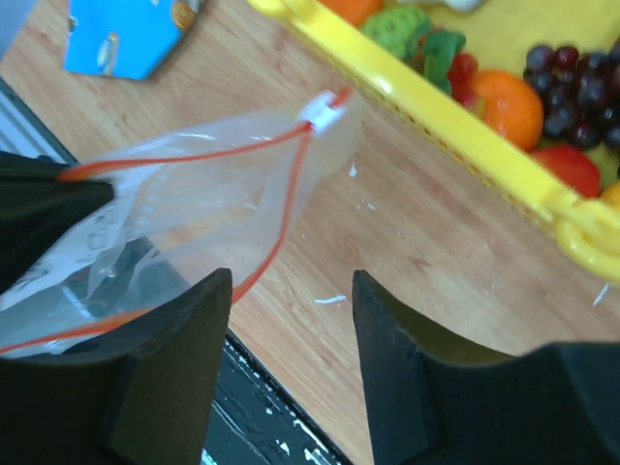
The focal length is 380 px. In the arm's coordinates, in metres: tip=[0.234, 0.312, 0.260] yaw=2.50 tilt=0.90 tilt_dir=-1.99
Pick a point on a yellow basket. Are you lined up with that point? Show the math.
Yellow basket: at (465, 127)
Where the gripper would land, going straight down: (364, 249)
Gap right in the image ≈ 0.067 m
Gap up in the image ≈ 0.060 m
Image right, in the arm's axes = (cos(yaw), sin(yaw)) = (cos(2.50), sin(2.50)) = (-0.801, 0.598)
Image up, in the arm's axes = (-sin(yaw), cos(yaw)) = (-0.598, -0.801)
Move = gap right · image right + gap up · image up = 0.067 · (-0.801, 0.598) + 0.060 · (-0.598, -0.801) = (-0.090, -0.008) m
New position = tip + move = (0.234, 0.312) + (-0.090, -0.008) = (0.144, 0.304) m
Distance to move = √((-0.090)² + (-0.008)²) = 0.090 m
Lined up (within 0.02 m)? 0.090 ≥ 0.02, so no
